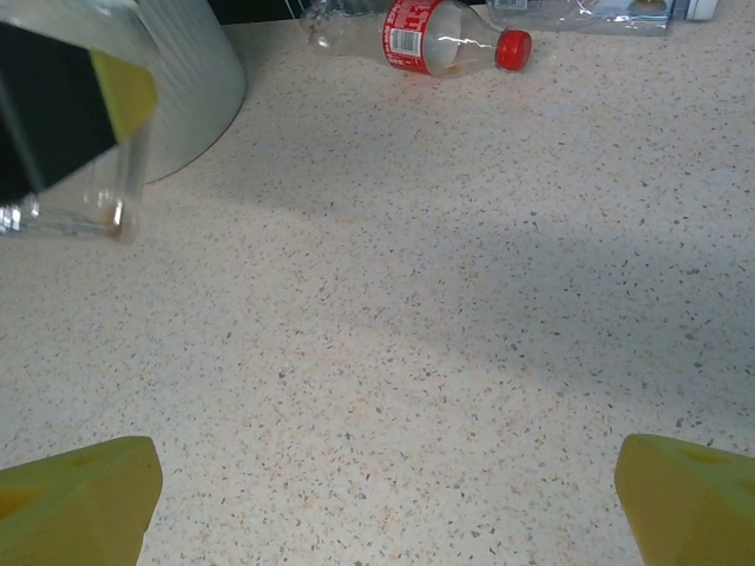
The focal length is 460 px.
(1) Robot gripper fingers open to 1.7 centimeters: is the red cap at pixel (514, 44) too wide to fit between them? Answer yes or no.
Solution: yes
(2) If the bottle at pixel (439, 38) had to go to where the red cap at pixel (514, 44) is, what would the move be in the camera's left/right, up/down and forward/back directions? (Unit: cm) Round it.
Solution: 6 to the right, 2 down, 3 back
